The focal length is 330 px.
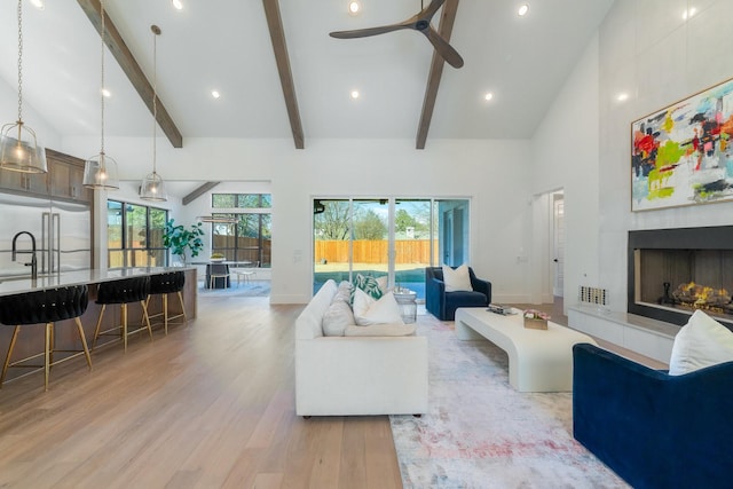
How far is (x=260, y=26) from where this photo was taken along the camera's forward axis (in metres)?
4.86

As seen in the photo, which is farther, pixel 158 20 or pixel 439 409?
pixel 158 20

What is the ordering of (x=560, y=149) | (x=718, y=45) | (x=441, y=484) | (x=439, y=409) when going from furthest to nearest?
1. (x=560, y=149)
2. (x=718, y=45)
3. (x=439, y=409)
4. (x=441, y=484)

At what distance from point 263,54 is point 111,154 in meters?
4.09

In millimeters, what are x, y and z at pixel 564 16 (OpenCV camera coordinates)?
(2890, -3334, 4816)

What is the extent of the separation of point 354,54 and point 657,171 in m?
4.44

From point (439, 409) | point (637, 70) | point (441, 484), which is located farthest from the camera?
point (637, 70)

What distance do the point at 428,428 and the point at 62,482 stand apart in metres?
2.09

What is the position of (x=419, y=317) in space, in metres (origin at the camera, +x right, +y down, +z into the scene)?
(0.88, 1.21, 5.41)

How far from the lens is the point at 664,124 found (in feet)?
12.4

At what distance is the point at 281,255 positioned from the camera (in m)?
6.80

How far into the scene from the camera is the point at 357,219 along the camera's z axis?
7.02 m

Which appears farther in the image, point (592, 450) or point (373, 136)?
point (373, 136)

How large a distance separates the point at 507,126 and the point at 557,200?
223cm

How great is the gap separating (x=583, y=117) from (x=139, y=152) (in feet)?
27.3

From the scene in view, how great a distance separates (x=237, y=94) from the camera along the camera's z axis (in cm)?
589

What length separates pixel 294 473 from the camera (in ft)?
5.93

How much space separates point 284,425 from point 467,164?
6056mm

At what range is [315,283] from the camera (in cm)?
709

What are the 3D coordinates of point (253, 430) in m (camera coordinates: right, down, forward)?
(-0.77, 1.26, 2.23)

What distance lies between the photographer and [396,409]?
7.69ft

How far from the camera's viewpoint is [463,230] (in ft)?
23.1

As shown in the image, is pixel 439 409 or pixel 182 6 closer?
pixel 439 409
